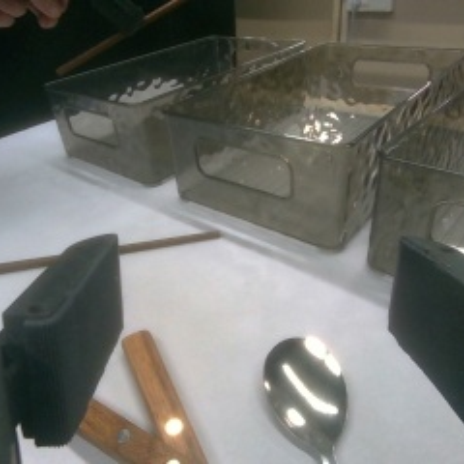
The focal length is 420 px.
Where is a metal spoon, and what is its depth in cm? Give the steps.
Position in the image: (306, 393)
Edges: (273, 410), (345, 392)
Size in the image = √((345 - 273)² + (410 - 392)²) = 74 px
True size ≈ 3.3 cm
Distance from the camera = focal length · true size / size in the image = 420 · 3.3 / 74 = 18.7 cm
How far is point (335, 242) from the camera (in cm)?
27.5
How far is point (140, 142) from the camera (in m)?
0.360
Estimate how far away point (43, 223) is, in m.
0.348
